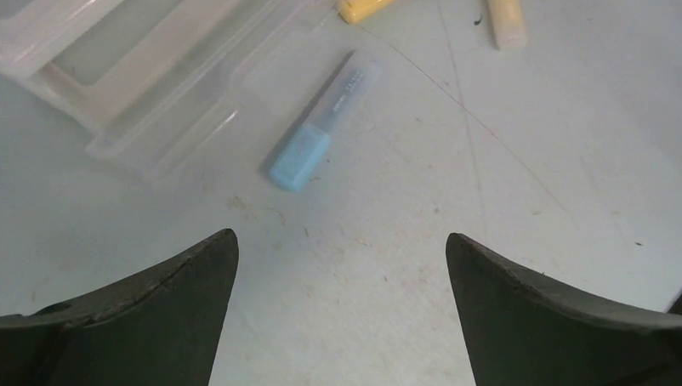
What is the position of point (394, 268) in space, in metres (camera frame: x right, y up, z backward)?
(0.037, -0.052, -0.250)

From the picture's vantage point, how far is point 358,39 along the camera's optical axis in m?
0.28

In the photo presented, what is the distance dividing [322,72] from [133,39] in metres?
0.14

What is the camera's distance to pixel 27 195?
0.791 feet

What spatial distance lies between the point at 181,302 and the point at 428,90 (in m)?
0.24

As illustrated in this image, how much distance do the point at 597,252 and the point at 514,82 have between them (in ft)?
0.47

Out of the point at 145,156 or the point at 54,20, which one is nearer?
the point at 54,20

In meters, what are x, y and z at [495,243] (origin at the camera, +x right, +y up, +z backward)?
(0.111, -0.036, -0.260)

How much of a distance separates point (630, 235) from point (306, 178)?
9.64 inches

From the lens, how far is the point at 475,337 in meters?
0.12

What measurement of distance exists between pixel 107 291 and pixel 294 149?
16.7 cm

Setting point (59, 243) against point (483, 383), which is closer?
point (483, 383)

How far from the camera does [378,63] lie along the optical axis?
0.28 metres

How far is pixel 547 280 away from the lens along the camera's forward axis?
0.09 metres

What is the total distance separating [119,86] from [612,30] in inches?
15.49

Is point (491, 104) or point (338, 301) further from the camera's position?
point (491, 104)

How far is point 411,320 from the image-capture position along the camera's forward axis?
24.4 cm

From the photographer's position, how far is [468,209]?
263mm

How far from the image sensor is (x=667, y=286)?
264mm

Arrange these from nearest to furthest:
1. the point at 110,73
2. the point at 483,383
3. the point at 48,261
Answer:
1. the point at 483,383
2. the point at 48,261
3. the point at 110,73

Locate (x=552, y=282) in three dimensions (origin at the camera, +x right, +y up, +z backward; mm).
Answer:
(53, -23, -90)

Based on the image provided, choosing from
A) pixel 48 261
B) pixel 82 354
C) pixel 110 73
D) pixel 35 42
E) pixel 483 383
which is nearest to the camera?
pixel 82 354

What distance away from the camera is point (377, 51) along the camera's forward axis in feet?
0.93
